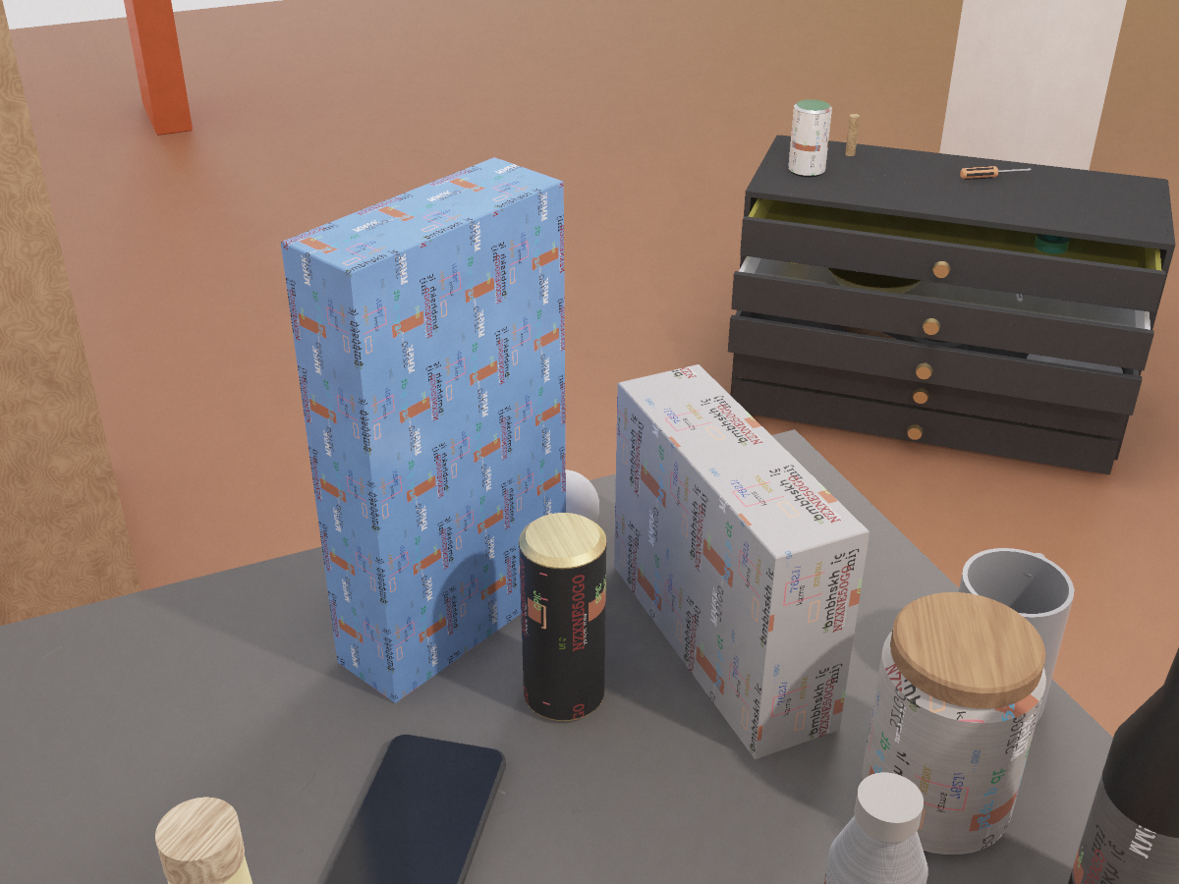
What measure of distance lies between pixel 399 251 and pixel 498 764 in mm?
320

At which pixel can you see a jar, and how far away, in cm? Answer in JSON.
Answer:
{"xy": [958, 714], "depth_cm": 70.8}

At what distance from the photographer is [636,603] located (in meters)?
0.96

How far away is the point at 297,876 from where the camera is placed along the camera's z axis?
2.485 ft

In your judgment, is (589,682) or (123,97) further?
(123,97)

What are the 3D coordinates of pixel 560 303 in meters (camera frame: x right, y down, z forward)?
(-0.018, -0.088, 0.847)

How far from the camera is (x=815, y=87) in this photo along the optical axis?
4048 mm

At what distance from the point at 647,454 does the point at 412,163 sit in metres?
2.80

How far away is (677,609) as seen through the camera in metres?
0.89

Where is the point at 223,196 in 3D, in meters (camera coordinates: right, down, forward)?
(-0.918, -0.615, 3.338)

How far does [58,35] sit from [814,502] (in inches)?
172.00

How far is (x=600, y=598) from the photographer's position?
0.81 meters

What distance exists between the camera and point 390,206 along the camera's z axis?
0.77 meters

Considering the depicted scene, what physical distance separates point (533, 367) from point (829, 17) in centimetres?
418.5

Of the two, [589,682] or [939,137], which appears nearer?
[589,682]

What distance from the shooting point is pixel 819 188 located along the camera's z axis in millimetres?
2332

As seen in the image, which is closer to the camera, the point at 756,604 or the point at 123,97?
the point at 756,604

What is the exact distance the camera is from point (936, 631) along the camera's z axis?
2.418ft
